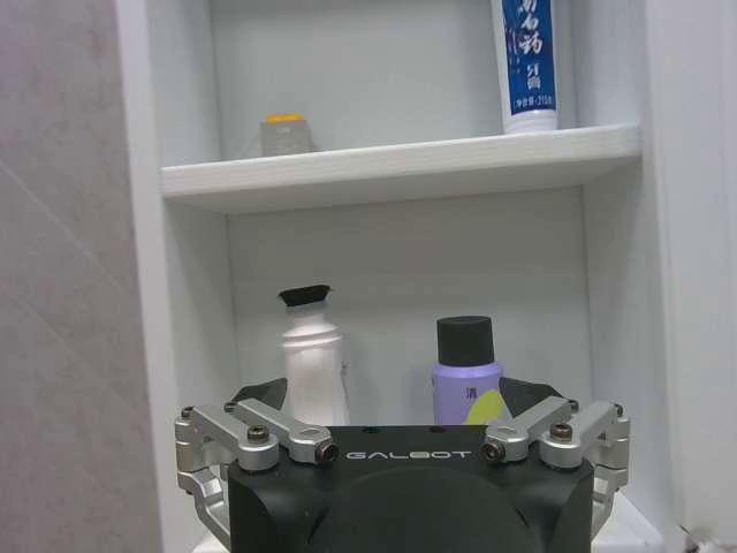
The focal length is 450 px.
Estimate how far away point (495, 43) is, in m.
0.286
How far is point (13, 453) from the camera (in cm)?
36.9
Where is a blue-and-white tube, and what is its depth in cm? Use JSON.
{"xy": [530, 63], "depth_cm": 27.4}
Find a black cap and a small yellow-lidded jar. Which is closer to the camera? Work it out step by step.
Black cap: pixel (465, 342), depth ≈ 26.6 cm
Small yellow-lidded jar: pixel (285, 135), depth ≈ 30.9 cm
Compare the depths: 26.6 < 30.9
Answer: black cap
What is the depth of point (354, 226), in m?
0.341
